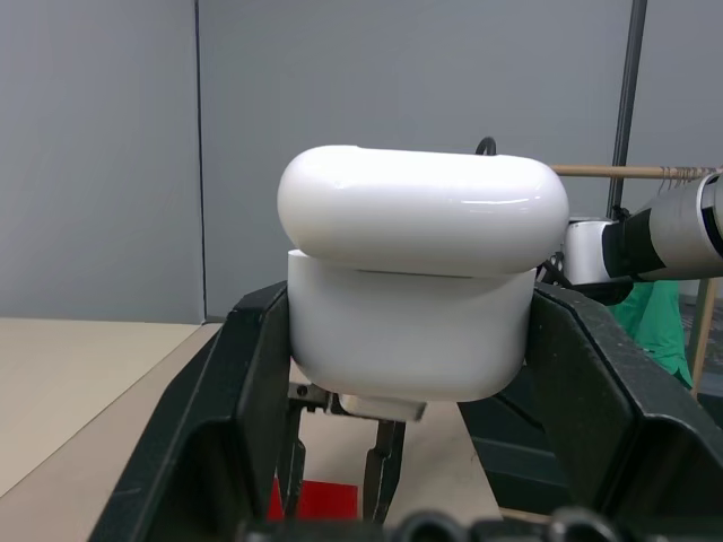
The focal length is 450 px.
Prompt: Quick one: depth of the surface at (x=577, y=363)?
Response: 0.070 metres.

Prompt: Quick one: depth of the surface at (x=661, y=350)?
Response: 0.841 metres.

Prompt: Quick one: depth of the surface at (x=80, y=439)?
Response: 0.398 metres.

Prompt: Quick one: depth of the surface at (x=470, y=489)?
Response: 0.320 metres.

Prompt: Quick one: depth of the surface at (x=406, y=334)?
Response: 0.087 metres.

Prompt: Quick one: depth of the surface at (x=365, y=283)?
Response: 0.085 metres.

